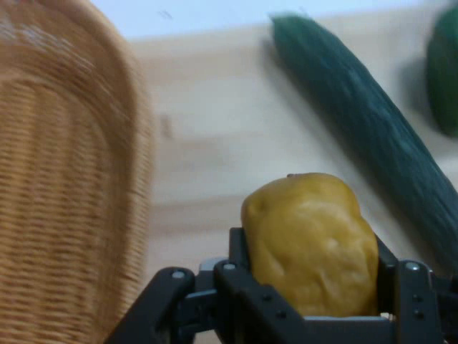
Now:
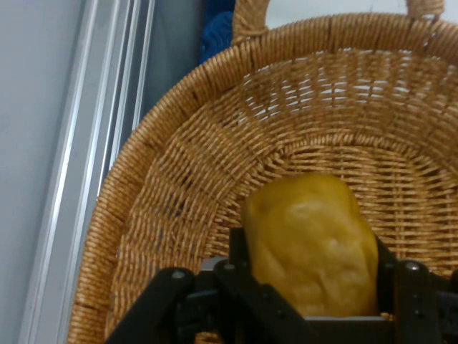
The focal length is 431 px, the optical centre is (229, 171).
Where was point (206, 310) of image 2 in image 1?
moved
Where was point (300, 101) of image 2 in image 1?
out of view
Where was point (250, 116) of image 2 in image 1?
out of view
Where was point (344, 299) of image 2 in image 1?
moved
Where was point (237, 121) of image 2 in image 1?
out of view
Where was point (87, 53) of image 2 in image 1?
out of view
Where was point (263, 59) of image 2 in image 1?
out of view
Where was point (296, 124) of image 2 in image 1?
out of view
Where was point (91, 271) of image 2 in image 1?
out of view
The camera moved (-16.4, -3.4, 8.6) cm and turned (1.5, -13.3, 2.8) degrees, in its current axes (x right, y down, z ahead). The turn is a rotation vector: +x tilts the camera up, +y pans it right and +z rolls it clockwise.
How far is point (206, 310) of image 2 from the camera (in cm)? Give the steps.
In image 1: it moved, so can't triangulate
Depth ≈ 13.2 cm
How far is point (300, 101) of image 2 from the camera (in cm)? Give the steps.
In image 1: out of view, so can't triangulate
Depth ≈ 27.9 cm
